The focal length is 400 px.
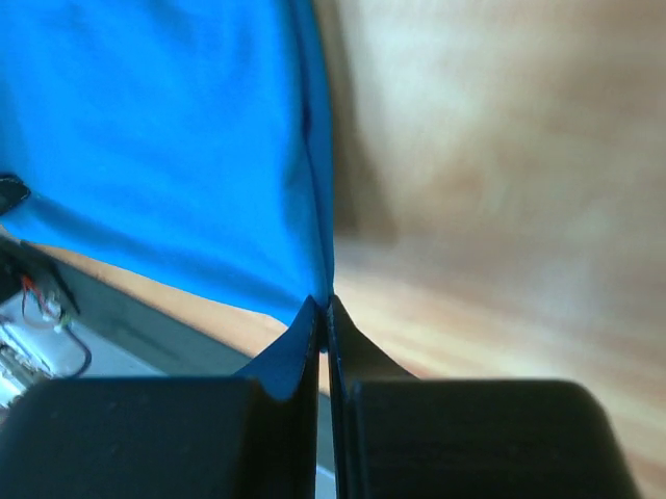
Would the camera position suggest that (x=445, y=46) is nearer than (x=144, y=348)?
Yes

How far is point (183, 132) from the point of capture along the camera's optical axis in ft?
0.500

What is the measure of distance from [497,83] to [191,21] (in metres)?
0.092

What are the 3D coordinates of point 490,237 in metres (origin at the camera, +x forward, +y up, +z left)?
(0.126, 0.003, -0.051)

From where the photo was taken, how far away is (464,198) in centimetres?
12.2

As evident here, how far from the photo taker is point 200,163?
15.8 cm

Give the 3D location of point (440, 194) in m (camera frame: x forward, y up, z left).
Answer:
(0.125, 0.016, -0.035)

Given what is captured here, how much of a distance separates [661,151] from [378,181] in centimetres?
7.4

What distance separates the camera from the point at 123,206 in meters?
0.201

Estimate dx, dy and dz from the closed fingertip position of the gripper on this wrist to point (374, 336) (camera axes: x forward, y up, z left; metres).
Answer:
(0.042, -0.022, -0.023)

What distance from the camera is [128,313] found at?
35.9cm

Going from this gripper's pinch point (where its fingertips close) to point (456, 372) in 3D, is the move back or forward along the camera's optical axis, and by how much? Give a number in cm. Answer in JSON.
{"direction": "forward", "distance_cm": 2.7}

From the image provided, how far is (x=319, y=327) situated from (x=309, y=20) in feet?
0.279

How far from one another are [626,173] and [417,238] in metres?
0.063

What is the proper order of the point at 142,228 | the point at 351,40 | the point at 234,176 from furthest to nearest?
1. the point at 142,228
2. the point at 234,176
3. the point at 351,40

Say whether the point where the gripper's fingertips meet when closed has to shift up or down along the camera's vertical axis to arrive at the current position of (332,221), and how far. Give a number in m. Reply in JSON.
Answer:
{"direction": "up", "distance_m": 0.030}

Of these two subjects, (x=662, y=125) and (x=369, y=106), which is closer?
(x=662, y=125)

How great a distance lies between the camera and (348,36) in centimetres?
10.9

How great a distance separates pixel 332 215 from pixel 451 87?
0.059m

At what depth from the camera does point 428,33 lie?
0.099m

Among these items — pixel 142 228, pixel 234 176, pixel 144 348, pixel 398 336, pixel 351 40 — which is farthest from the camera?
pixel 144 348

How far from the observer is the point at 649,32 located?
0.258 ft

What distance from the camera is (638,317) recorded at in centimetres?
11.7

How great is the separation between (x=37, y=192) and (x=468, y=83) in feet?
0.806

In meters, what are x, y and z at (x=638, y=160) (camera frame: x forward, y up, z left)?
(0.093, 0.020, -0.072)

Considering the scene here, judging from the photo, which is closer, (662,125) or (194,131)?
(662,125)

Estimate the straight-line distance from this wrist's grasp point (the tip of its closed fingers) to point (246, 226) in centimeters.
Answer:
4.6
